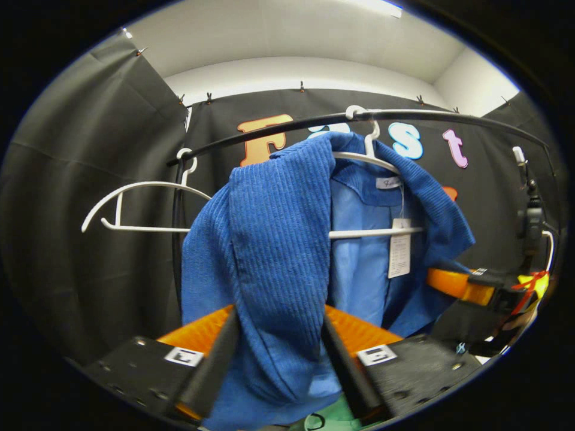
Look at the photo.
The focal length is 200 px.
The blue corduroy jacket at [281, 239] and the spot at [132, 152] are 29.7 in apart.
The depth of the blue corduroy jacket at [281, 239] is 4.6 in.
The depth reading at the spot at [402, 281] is 8.8 in.
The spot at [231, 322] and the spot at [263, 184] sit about 4.2 in from each other.
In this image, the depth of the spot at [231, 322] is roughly 3.8 in.
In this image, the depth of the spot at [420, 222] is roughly 8.8 in.
